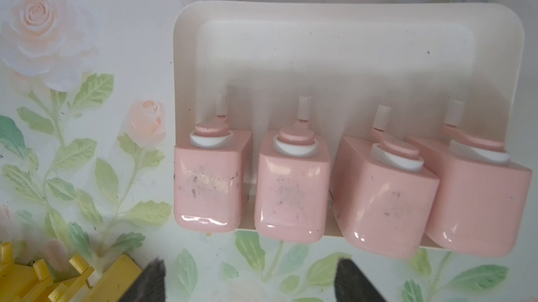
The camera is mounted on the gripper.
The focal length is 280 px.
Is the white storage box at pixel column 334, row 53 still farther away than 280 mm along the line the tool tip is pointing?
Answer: No
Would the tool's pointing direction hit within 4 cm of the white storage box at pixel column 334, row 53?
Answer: No
